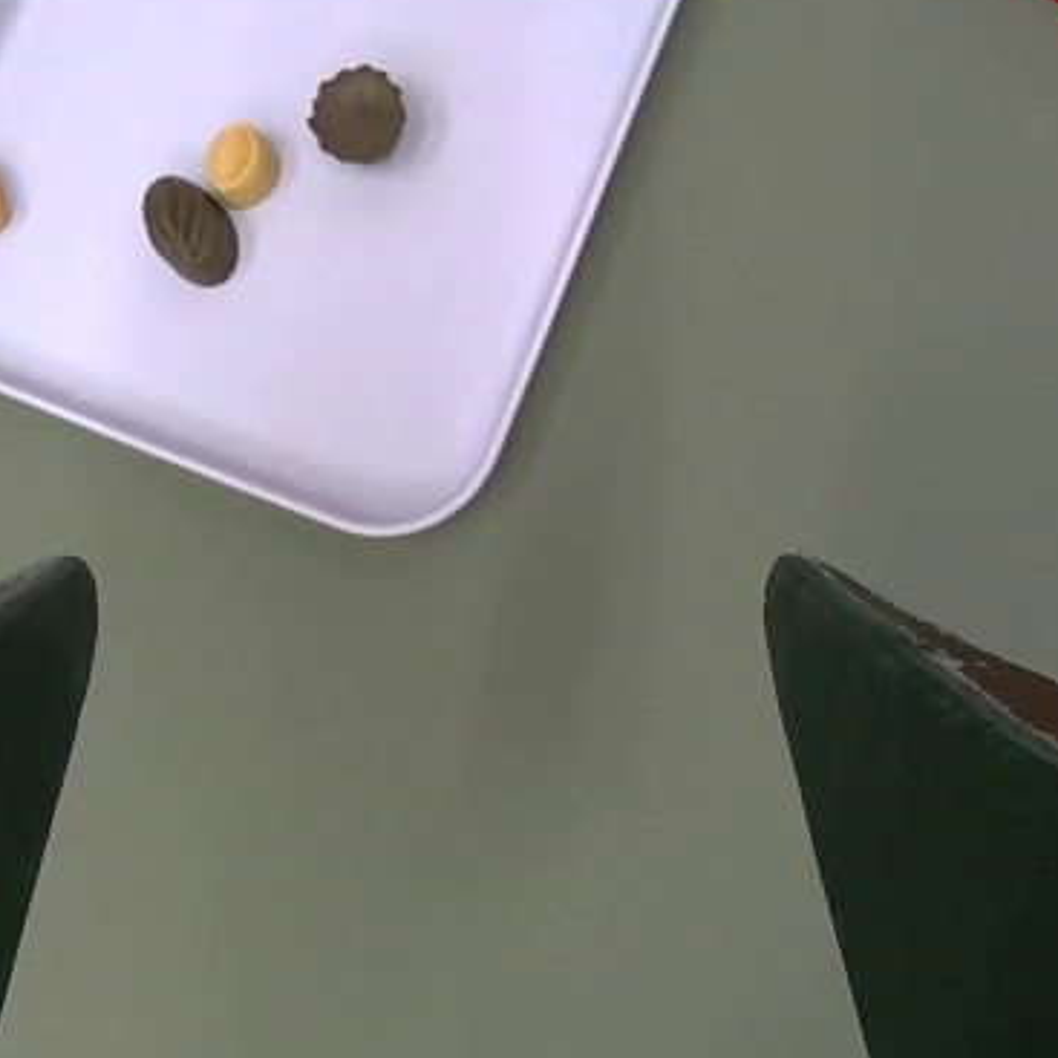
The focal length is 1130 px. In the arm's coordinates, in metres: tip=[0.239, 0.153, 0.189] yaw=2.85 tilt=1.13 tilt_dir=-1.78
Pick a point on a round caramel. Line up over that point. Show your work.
Round caramel: at (243, 165)
Going straight down, the gripper lands at: (539, 652)
Gap right in the picture ≈ -0.086 m
Gap up in the picture ≈ 0.145 m
Picture right, in the arm's axes = (cos(yaw), sin(yaw)) = (cos(2.85), sin(2.85)) = (-0.958, 0.287)
Picture up, in the arm's axes = (-sin(yaw), cos(yaw)) = (-0.287, -0.958)
Move = gap right × picture right + gap up × picture up = -0.086 × (-0.958, 0.287) + 0.145 × (-0.287, -0.958) = (0.041, -0.164) m
New position = tip + move = (0.239, 0.153) + (0.041, -0.164) = (0.280, -0.011) m
Length of the move = √(0.041² + (-0.164)²) = 0.169 m
Lined up before moving (within 0.02 m)? 0.169 ≥ 0.02, so no
